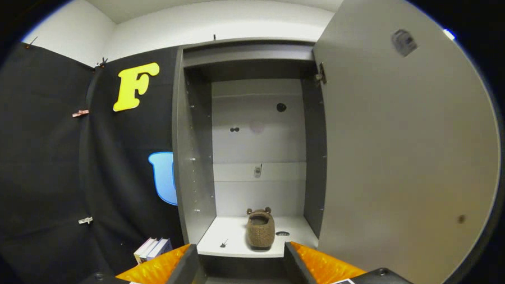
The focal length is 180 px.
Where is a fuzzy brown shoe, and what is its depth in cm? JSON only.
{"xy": [260, 229], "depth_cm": 44.9}
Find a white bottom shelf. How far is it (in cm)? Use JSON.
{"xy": [237, 239], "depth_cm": 49.6}
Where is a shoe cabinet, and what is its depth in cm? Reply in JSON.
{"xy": [248, 143], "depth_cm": 67.4}
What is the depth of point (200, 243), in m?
0.48
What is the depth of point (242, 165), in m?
0.68
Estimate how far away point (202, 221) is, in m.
0.53
